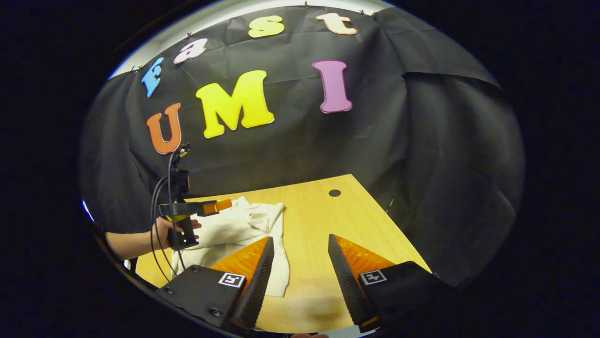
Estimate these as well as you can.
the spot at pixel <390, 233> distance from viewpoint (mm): 382
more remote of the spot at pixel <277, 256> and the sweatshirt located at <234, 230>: sweatshirt located at <234, 230>
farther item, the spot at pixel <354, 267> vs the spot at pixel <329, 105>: spot at pixel <329, 105>
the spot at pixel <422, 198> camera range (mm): 589
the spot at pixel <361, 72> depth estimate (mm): 548
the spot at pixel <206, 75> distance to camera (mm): 485
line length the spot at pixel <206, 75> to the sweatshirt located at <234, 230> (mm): 819
